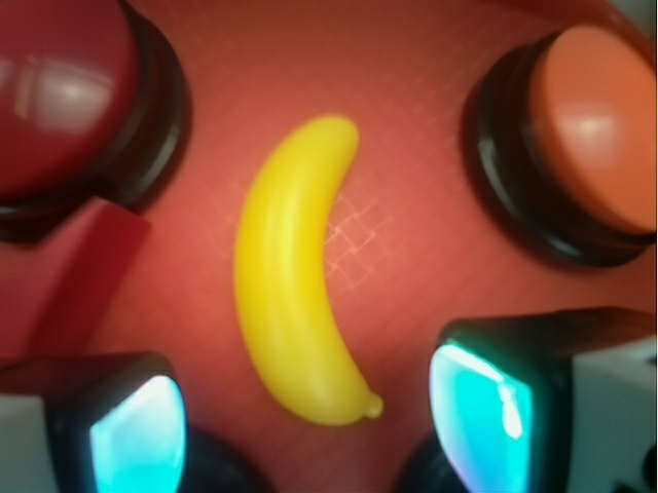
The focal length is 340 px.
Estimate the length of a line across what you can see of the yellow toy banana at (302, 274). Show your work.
True size ≈ 8.0 cm
Opposite edges: (289, 136), (316, 422)
Size in the image = √((316 - 289)² + (422 - 136)²) = 287 px
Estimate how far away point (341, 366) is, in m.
0.088
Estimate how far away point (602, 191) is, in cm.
9.0
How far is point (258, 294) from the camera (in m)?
0.085
